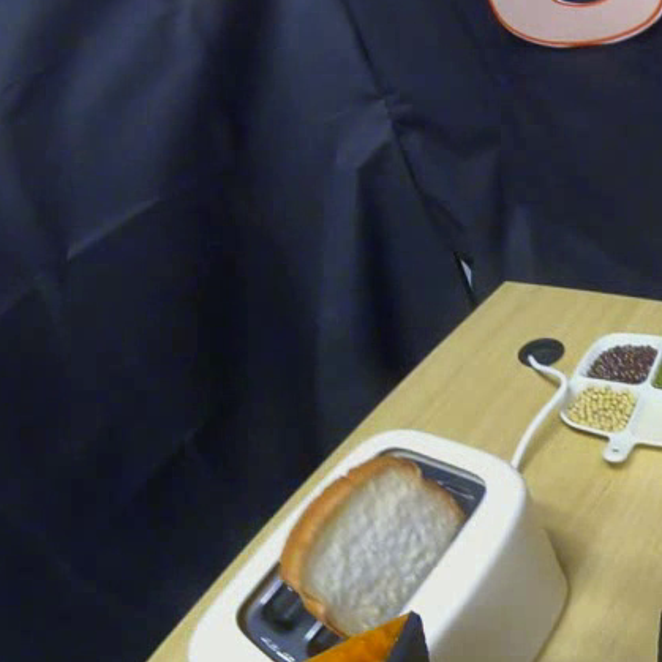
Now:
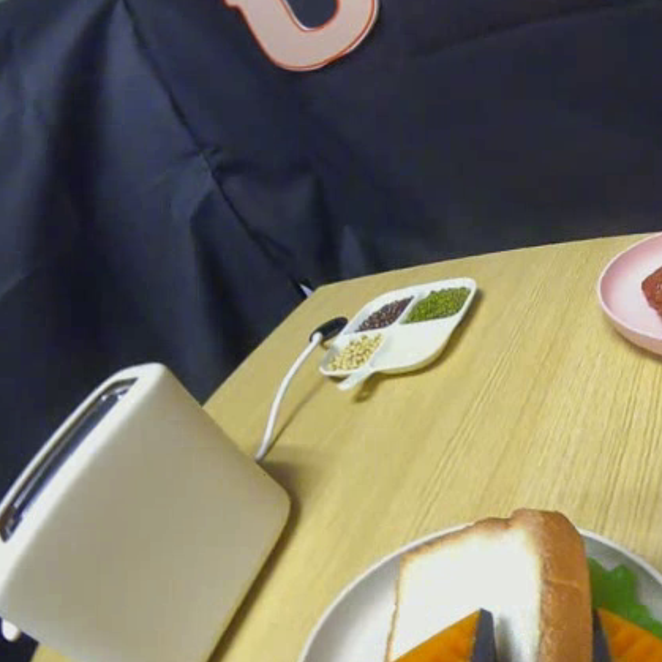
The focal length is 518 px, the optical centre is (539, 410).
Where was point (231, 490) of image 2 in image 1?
[544, 586]
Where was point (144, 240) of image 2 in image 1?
[298, 184]
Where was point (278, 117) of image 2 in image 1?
[477, 77]
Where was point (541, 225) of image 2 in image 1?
out of view
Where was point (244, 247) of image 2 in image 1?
[411, 209]
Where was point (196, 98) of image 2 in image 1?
[387, 37]
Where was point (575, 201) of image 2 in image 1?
out of view
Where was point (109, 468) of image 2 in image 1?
[474, 601]
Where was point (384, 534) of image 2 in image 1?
out of view
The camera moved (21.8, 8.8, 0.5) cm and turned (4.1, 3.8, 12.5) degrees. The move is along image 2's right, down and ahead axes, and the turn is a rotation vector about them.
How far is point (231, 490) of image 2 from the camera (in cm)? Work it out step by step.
Same point in image 1: (544, 586)
Lens distortion: too large to triangulate
Depth ~ 29.8 cm
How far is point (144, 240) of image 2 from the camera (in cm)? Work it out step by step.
Same point in image 1: (298, 184)
Lens distortion: too large to triangulate
Depth ~ 73.0 cm
